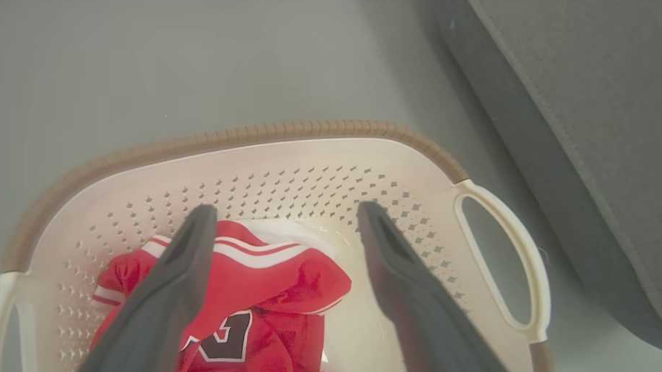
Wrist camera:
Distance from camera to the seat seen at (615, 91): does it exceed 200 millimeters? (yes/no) Yes.
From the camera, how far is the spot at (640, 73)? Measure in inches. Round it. It's roughly 13 inches from the lens.
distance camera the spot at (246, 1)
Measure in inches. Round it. Close to 20 inches.
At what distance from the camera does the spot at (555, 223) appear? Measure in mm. 411 millimeters, roughly.
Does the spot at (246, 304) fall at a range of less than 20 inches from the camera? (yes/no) Yes.
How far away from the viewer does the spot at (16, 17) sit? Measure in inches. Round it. Roughly 15 inches.
